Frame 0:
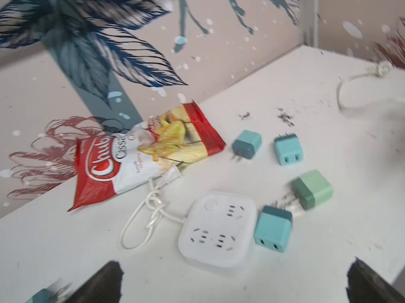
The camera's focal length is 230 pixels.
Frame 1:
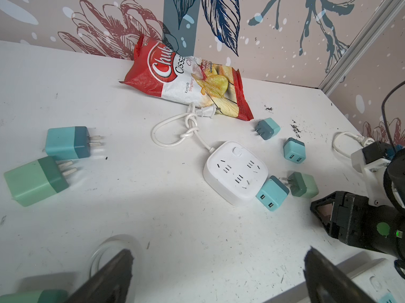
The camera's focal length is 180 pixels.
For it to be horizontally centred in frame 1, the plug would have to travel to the right.
